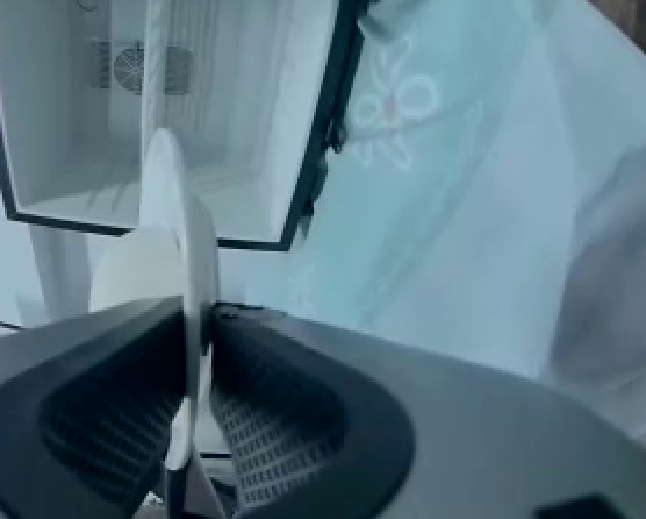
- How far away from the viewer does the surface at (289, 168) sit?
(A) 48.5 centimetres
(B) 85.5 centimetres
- (A)
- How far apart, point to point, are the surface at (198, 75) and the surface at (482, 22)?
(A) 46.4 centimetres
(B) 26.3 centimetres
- (A)
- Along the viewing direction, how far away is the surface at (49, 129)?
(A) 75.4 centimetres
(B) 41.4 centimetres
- (B)
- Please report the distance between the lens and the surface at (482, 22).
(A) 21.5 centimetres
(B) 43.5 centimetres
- (A)
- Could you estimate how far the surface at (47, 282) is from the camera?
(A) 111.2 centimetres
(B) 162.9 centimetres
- (A)
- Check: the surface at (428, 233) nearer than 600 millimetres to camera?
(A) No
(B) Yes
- (B)
